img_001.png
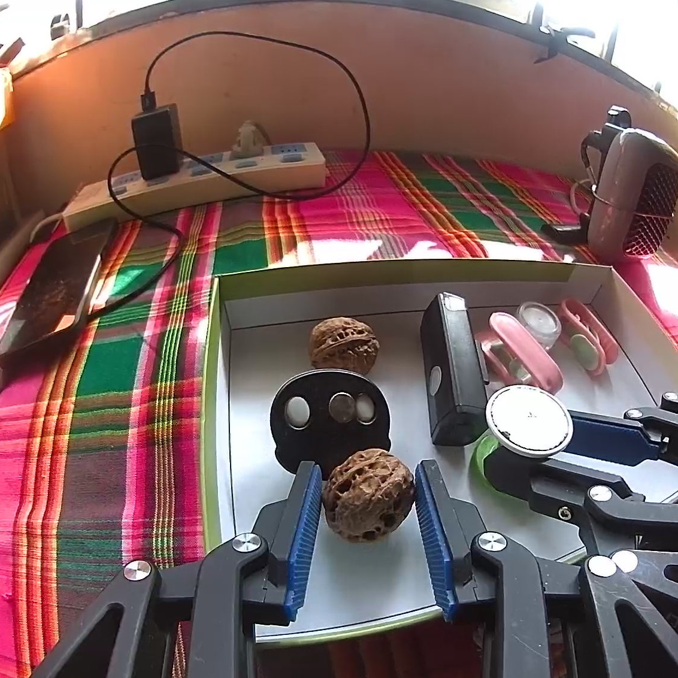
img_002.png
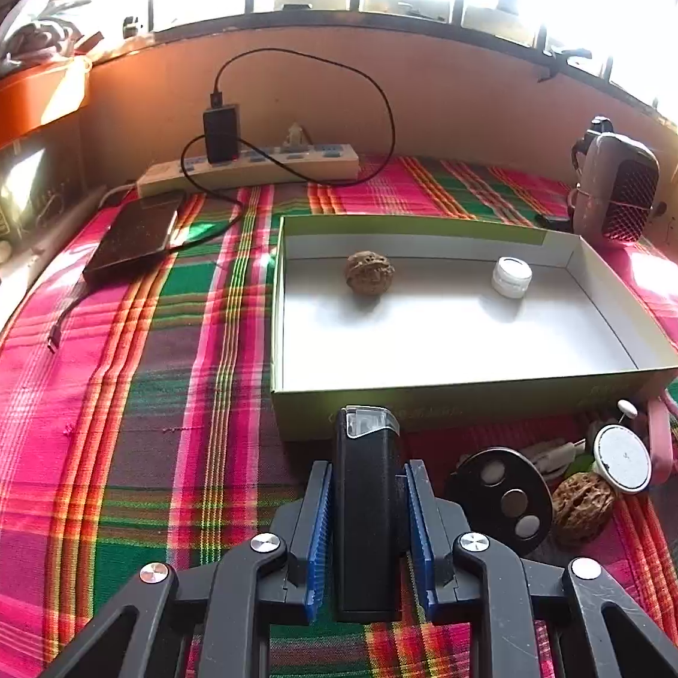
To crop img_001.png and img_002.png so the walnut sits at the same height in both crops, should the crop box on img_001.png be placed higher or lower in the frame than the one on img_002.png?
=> Lower.
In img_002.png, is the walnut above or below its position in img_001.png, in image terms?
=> Above.
